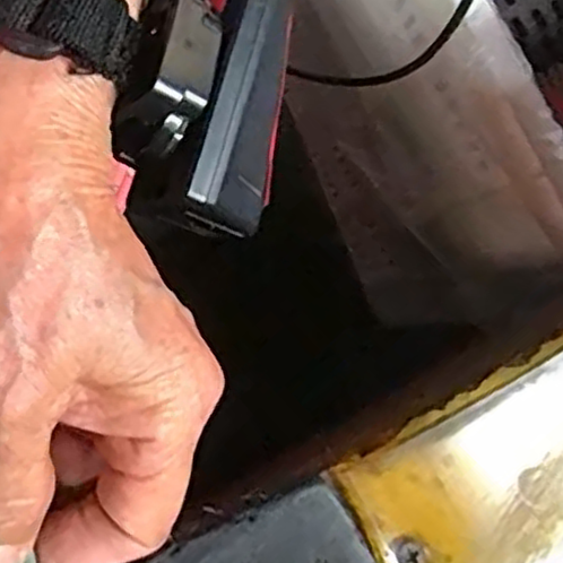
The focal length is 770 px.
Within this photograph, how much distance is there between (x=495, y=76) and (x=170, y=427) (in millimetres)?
258

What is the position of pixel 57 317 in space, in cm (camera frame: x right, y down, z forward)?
(-4.7, 0.7, 15.7)

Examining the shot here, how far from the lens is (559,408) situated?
22.1cm

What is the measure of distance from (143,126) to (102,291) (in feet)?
0.144

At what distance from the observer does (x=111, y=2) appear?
0.553 feet

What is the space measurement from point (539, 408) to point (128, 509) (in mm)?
110

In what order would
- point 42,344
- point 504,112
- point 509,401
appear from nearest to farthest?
1. point 42,344
2. point 509,401
3. point 504,112

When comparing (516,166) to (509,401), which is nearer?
(509,401)

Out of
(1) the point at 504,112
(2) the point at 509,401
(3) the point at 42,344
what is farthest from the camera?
(1) the point at 504,112

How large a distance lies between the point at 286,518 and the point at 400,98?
34.4 centimetres

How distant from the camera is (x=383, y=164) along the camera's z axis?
20.57 inches

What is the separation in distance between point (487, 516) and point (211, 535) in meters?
0.073

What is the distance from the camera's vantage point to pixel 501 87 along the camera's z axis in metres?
0.366

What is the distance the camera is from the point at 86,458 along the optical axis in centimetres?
20.2

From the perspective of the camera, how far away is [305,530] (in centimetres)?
20.6

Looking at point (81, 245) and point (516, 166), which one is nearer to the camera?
point (81, 245)

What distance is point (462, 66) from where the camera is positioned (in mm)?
384

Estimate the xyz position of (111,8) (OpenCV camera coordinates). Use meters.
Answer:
(-0.039, -0.063, 0.168)

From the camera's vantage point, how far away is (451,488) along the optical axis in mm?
219

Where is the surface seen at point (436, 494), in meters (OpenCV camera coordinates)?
(0.039, 0.054, 0.219)

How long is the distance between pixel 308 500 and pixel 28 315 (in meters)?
0.091

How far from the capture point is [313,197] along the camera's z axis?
1.363 ft
